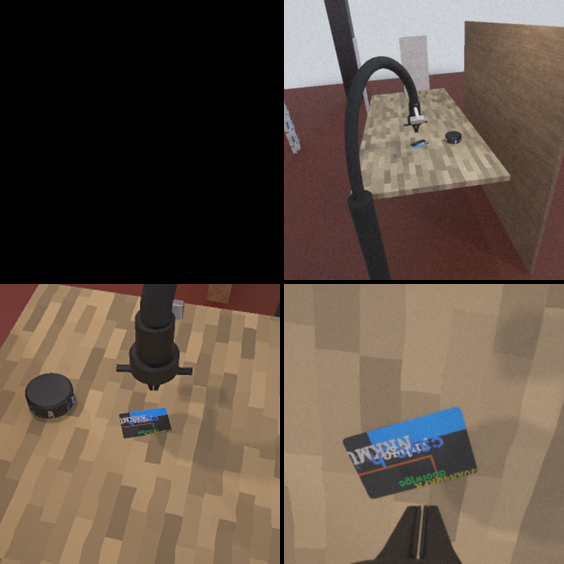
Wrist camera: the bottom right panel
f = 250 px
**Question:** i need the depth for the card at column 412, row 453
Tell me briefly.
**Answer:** It's 18.3cm away.

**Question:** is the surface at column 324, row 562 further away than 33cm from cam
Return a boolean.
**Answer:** false

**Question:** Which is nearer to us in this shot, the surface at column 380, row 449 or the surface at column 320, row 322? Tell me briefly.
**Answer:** The surface at column 320, row 322, it seems.

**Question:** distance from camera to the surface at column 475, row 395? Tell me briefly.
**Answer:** It's 16.6cm away.

